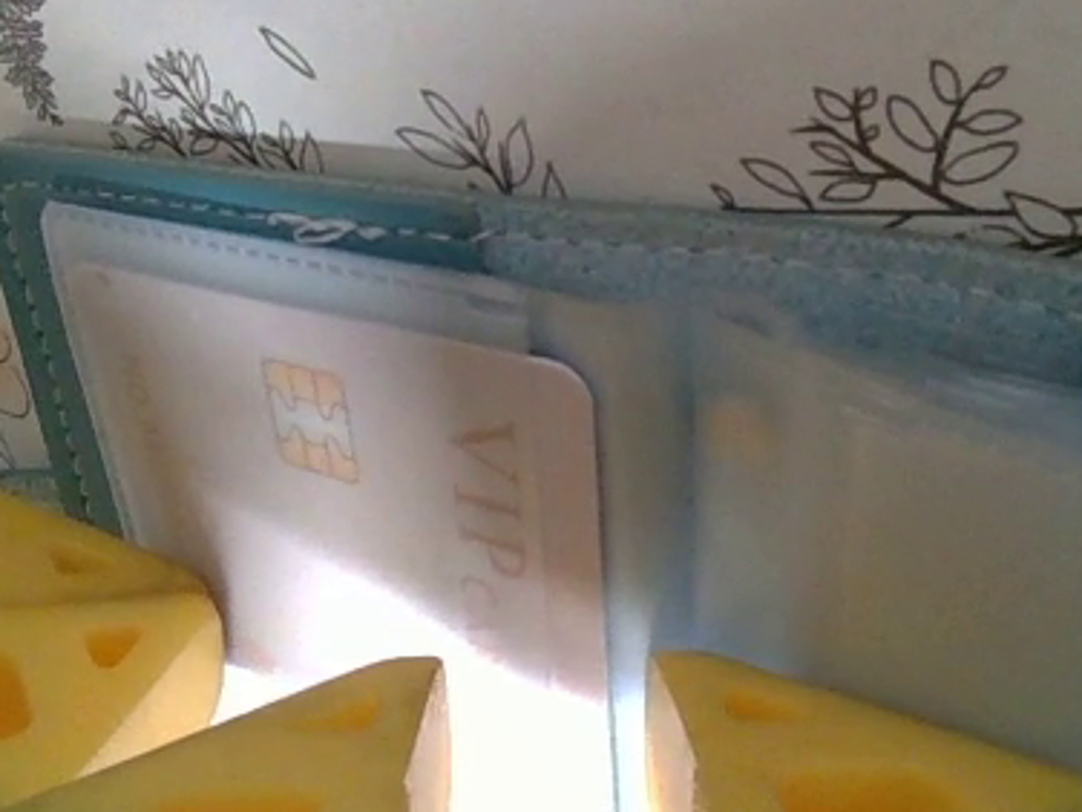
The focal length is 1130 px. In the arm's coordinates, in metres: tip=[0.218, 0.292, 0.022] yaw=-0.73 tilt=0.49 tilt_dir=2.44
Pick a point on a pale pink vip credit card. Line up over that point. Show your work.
Pale pink vip credit card: at (375, 490)
Where the gripper would land: (569, 672)
Error right in the image ≈ -0.018 m
Error up in the image ≈ 0.013 m
Image right, in the arm's axes = (cos(yaw), sin(yaw)) = (cos(-0.73), sin(-0.73)) = (0.745, -0.667)
Image up, in the arm's axes = (-sin(yaw), cos(yaw)) = (0.667, 0.745)
Move = error right × image right + error up × image up = -0.018 × (0.745, -0.667) + 0.013 × (0.667, 0.745) = (-0.005, 0.022) m
Target = tip + move = (0.218, 0.292) + (-0.005, 0.022) = (0.213, 0.314) m
Distance to move = √((-0.005)² + 0.022²) = 0.023 m
Lined up already (within 0.02 m)? 0.023 ≥ 0.02, so no
